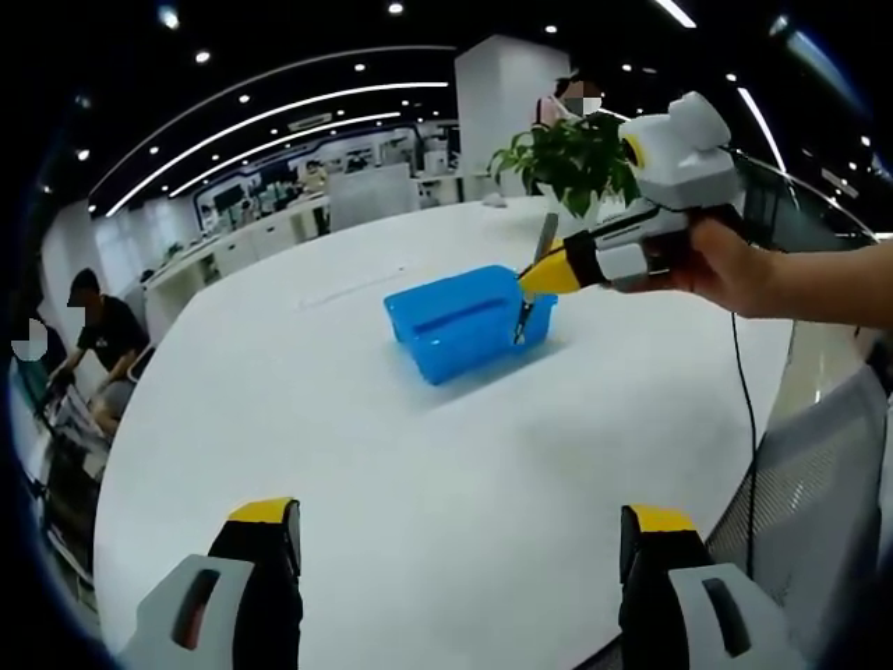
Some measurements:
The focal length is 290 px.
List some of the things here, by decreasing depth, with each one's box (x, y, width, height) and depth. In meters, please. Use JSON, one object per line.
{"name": "gray mesh chair", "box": [328, 163, 91, 70], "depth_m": 1.312}
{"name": "green potted plant", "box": [488, 114, 150, 108], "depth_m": 0.463}
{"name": "blue plastic basket", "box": [384, 265, 173, 120], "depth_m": 0.367}

